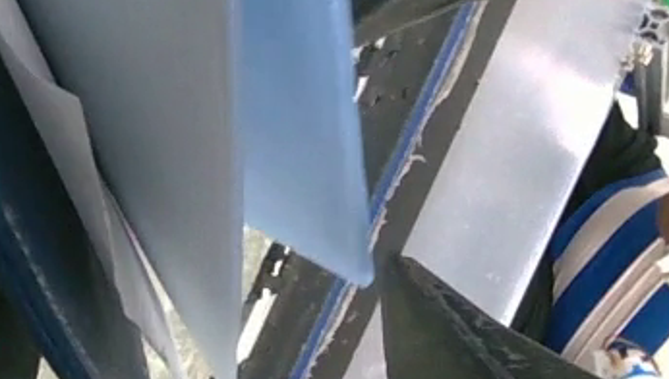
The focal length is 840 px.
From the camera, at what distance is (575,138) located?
699 millimetres

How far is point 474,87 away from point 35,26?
0.311 m

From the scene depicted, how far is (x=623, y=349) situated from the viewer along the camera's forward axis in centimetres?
106.0

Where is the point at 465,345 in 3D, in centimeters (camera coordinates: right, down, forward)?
(1.5, 1.8, 10.2)

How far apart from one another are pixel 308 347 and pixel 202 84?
27.1cm

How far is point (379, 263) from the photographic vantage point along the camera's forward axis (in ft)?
1.234

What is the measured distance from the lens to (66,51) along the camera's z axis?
0.335 feet

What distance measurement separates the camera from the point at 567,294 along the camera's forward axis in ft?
3.638

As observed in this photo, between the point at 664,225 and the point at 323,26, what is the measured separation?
1.070 metres

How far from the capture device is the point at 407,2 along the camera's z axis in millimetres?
164

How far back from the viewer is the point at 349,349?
15.51 inches

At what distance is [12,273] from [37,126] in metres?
0.020

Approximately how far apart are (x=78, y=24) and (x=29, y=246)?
2.8 cm

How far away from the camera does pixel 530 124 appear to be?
53.5cm

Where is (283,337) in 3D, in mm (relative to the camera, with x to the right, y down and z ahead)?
(-21, 57, 326)

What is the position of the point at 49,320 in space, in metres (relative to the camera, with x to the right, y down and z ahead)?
(-0.037, 0.017, 0.104)

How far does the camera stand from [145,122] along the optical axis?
3.96 inches
